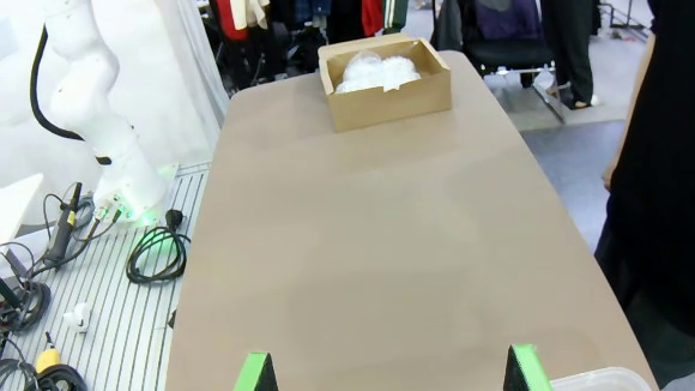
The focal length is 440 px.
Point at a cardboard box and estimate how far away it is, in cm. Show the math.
Location: (355, 109)
Edges: (325, 90), (447, 66)
Span in pixels = √((447 - 325)² + (90 - 66)²) = 124 px
Physical span ≈ 23.7 cm
Depth = focal length · physical span / span in pixels = 440 · 23.7 / 124 = 84.1 cm
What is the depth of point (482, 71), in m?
2.369
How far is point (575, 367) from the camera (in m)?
0.454
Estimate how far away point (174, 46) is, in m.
1.652
